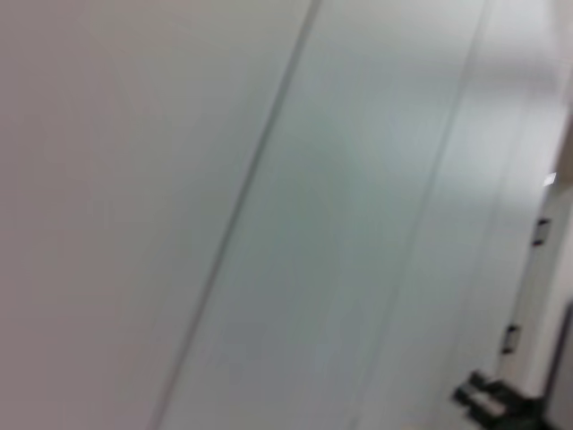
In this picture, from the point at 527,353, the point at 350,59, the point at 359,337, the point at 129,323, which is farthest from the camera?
the point at 527,353

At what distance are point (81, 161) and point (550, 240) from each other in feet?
7.469

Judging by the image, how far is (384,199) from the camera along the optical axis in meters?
0.628

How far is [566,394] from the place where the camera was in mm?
2613

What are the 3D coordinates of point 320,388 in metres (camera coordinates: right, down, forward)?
(0.047, 0.198, 0.633)

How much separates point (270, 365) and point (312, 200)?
0.164m

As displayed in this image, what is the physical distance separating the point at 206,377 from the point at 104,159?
216 mm

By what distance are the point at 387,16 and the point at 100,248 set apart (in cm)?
36.2

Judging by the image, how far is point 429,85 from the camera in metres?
0.650

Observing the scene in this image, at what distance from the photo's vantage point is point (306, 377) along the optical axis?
0.596 metres

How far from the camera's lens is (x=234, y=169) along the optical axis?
39.8 cm

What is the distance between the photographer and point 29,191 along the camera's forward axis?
27.9 centimetres

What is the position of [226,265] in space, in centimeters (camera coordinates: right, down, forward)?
(-4.2, 3.8, 42.6)

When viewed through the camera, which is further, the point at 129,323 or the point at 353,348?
the point at 353,348

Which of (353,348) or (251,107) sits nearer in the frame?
(251,107)

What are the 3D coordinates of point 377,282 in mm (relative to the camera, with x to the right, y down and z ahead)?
(120, 81, 675)

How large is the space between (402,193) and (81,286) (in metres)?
0.440

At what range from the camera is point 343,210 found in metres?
0.555

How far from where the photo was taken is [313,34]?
1.450ft

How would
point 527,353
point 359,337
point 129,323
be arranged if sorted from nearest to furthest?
point 129,323
point 359,337
point 527,353

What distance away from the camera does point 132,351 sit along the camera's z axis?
1.215ft

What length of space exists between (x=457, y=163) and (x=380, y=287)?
9.45 inches

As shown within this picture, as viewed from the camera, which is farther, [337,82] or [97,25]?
[337,82]
